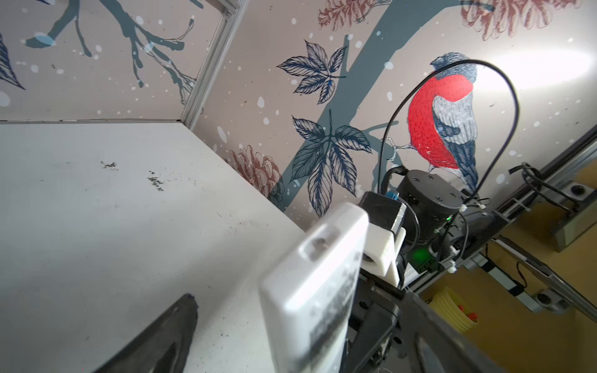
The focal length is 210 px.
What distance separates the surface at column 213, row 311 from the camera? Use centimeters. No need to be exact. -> The surface at column 213, row 311 is at a depth of 37 cm.
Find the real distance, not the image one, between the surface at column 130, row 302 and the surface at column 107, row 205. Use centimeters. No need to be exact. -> The real-world distance between the surface at column 130, row 302 and the surface at column 107, row 205 is approximately 19 cm.
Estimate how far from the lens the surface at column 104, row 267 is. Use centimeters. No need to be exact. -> The z-distance from the camera to the surface at column 104, row 267 is 32 cm.
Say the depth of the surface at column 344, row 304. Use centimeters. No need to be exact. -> From the viewpoint of this photo, the surface at column 344, row 304 is 9 cm away.
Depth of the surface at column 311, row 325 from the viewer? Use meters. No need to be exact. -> The z-distance from the camera to the surface at column 311, row 325 is 0.07 m.
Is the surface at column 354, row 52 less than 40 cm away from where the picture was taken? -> No.
